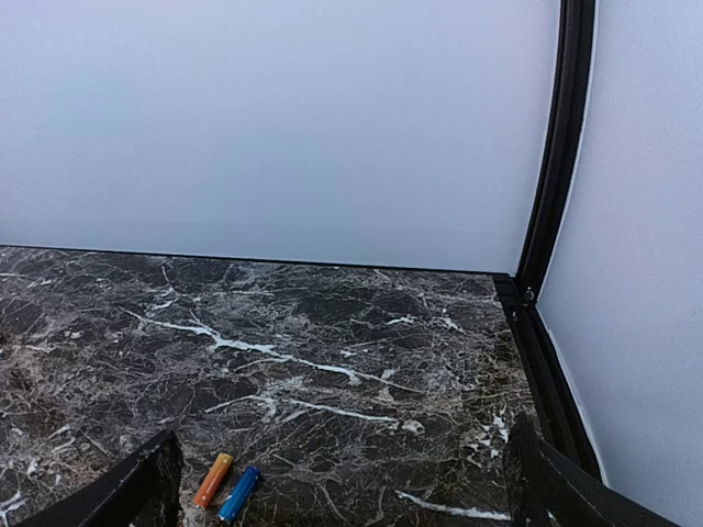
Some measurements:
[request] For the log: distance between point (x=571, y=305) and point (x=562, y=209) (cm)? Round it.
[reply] Best guess: 11 cm.
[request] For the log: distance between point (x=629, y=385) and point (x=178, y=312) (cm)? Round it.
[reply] Best guess: 43 cm.
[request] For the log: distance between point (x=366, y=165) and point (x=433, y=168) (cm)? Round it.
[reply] Best guess: 8 cm.
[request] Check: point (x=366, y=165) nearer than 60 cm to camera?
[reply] yes
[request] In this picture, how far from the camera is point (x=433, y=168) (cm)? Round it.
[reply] 41 cm, roughly.
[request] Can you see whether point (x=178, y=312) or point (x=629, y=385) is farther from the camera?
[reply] I think point (x=178, y=312).
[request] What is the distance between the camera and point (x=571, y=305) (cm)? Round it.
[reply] Estimated at 36 cm.
